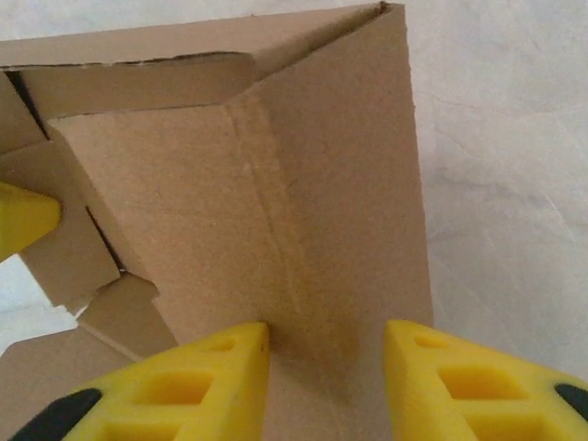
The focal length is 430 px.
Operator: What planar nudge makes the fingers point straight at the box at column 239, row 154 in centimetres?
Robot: left: 1.5; up: 4.5
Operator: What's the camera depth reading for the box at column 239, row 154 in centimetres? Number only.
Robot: 7.2
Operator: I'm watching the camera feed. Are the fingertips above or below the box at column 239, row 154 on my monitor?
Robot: below
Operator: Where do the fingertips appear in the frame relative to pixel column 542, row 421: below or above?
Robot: above
